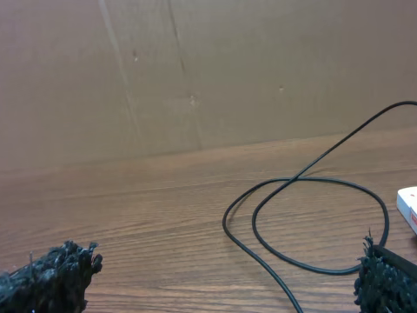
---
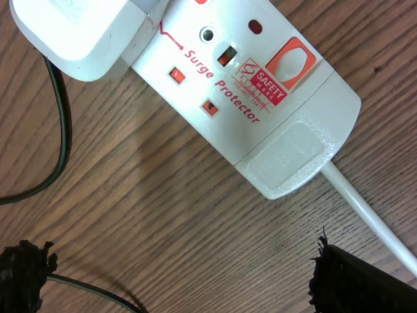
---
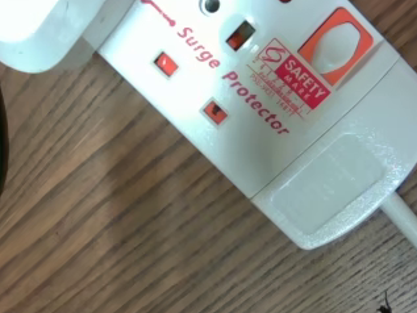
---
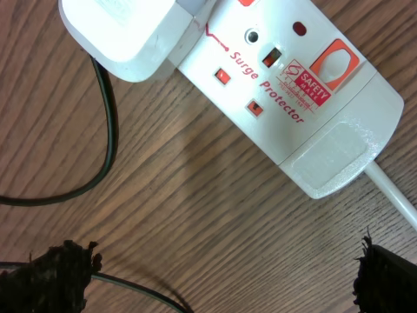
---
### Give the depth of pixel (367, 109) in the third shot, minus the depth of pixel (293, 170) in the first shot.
-35.6 cm.

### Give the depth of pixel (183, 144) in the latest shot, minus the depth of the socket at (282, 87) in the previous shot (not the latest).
4.3 cm.

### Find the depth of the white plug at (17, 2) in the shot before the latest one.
10.4 cm.

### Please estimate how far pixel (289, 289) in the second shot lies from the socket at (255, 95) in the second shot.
13.8 cm.

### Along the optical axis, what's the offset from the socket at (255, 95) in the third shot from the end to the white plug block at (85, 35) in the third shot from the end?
-3.4 cm.

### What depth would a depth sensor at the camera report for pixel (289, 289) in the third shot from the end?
19.6 cm.

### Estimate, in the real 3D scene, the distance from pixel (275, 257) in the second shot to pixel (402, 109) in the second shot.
11.3 cm.

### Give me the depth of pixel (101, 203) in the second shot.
18.7 cm.

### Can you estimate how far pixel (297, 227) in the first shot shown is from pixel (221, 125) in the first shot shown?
32.4 cm.

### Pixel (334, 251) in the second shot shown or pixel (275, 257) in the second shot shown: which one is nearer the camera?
Pixel (334, 251) in the second shot shown.

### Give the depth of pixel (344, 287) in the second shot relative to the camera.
8.4 cm.

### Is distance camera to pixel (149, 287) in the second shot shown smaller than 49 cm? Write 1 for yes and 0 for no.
1

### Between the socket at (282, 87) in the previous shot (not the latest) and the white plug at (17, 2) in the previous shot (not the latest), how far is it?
7.9 cm.

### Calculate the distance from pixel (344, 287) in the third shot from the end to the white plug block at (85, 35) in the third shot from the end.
11.8 cm.

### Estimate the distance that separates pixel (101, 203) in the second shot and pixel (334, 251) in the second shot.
14.8 cm.

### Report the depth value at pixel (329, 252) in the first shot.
31.7 cm.

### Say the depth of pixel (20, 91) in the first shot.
68.9 cm.

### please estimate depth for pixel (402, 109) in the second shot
15.7 cm.

